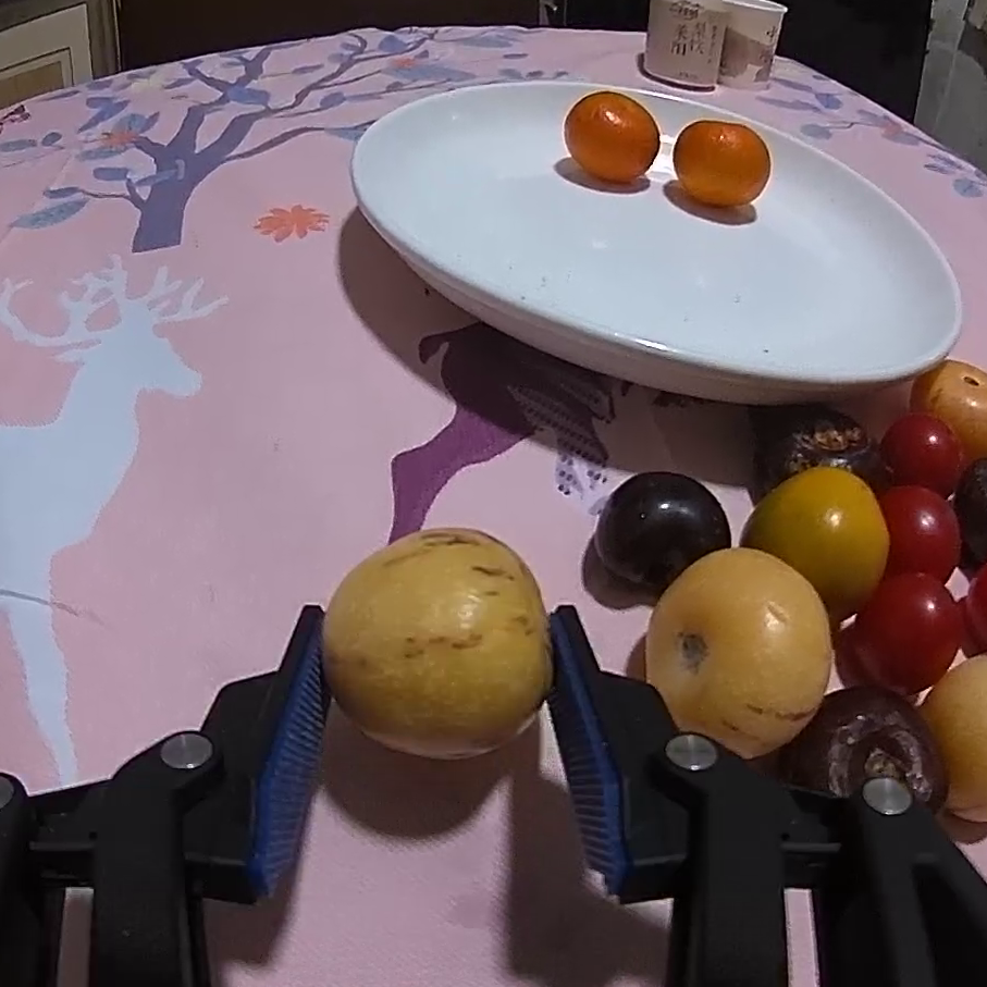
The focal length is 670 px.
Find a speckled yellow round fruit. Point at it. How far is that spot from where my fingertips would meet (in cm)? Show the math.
Where the fingertips would meet: at (435, 636), depth ≈ 13.1 cm
Speckled yellow round fruit: at (435, 639), depth ≈ 9.1 cm
Forward = object depth − fingertip depth = 9.1 − 13.1 = -4.0 cm
Right of the fingertips ≈ 0.0 cm
Down from the fingertips ≈ -1.0 cm
Distance = √(forward² + right² + down²) = √((-4.0)² + 0.0² + (-1.0)²) = 4.1 cm
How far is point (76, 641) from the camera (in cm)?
14.0
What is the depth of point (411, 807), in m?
0.121
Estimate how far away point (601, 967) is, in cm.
9.7
